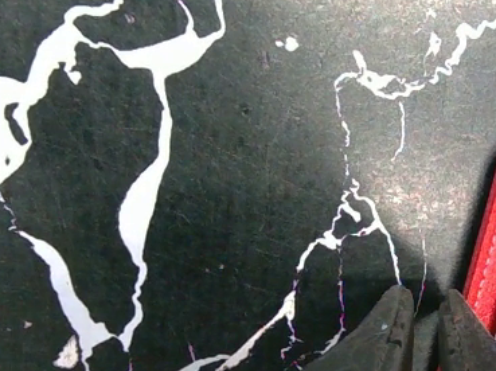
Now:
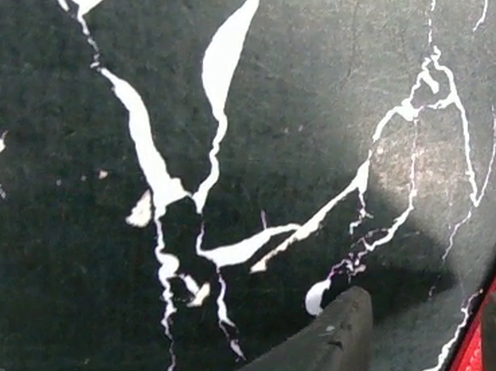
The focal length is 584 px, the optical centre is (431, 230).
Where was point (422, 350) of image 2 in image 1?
out of view
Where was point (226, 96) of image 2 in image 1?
[144, 244]
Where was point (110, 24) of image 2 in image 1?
[25, 191]
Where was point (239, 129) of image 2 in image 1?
[160, 273]
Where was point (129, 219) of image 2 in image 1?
[57, 363]
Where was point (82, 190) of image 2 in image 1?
[8, 340]
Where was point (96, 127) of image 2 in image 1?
[17, 283]
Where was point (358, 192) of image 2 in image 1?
[286, 320]
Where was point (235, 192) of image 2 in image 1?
[161, 330]
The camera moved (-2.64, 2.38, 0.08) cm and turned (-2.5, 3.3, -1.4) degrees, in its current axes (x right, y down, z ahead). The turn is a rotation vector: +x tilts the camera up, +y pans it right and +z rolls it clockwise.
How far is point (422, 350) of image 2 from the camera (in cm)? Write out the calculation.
In image 1: out of view, so can't triangulate
Depth ≈ 16.4 cm
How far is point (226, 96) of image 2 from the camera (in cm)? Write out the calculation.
In image 1: (144, 244)
Lens distortion: small
Corrected for the turn = (144, 244) rotated by (2.5, -3.3, 1.4) degrees = (101, 211)
Disparity in x = 101 − 226 = -125 px
Pixels from centre = 101 − 431 = -330 px
Depth = (focal length × move right − pixels from centre × move ahead) / disparity = (584 × (-2.64) − (-330) × 0.08) / (-125) = (-1541.76 − (-26.4)) / (-125) = -1515.36 / (-125) = 12.1 cm
